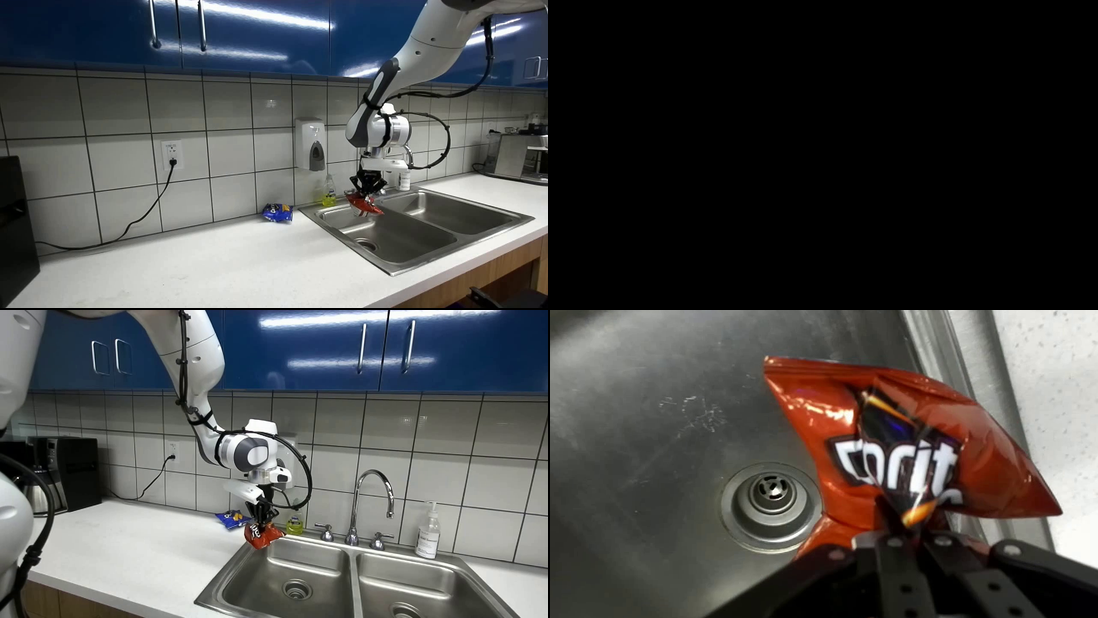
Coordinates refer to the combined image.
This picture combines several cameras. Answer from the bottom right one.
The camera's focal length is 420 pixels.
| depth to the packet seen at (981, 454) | 13.8 cm |
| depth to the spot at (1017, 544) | 12.2 cm |
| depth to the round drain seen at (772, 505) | 46.4 cm |
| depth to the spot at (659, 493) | 43.0 cm |
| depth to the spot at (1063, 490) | 33.3 cm |
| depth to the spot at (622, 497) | 42.5 cm |
